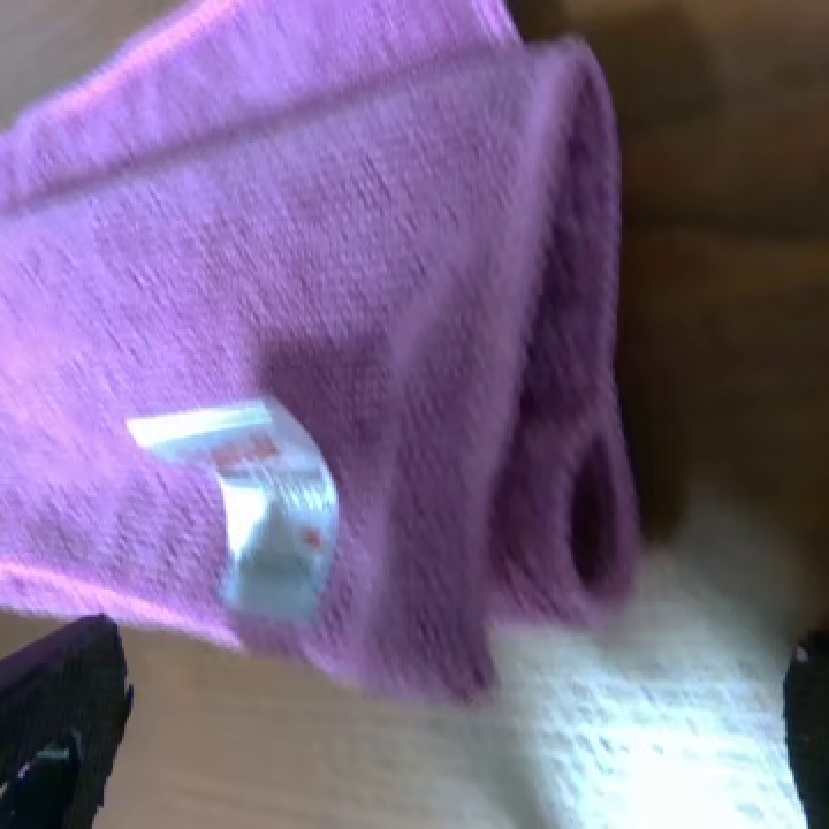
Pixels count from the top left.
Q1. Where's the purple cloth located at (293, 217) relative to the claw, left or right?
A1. left

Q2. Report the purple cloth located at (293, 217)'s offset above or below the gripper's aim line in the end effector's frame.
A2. up: 0.052 meters

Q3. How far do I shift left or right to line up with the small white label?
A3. left: 0.024 meters

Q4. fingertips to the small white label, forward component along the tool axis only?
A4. 0.022 meters

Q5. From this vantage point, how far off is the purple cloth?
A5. 0.108 meters

